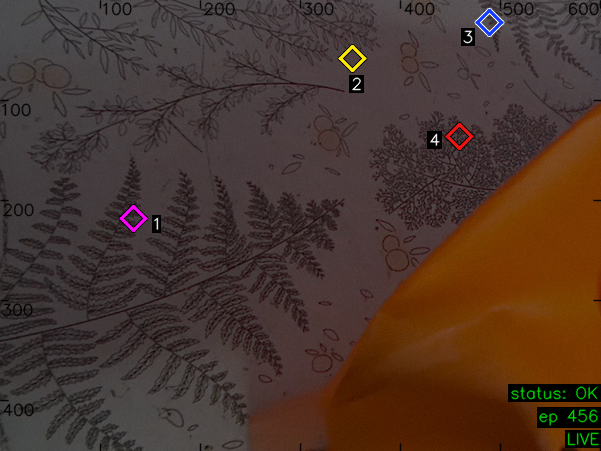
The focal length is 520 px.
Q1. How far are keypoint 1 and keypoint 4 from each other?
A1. around 0.150 metres

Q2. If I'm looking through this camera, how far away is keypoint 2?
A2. around 0.253 metres

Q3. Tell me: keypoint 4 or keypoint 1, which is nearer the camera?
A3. keypoint 1

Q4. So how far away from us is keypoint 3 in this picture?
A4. around 0.276 metres

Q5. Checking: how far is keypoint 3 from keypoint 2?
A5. around 0.091 metres

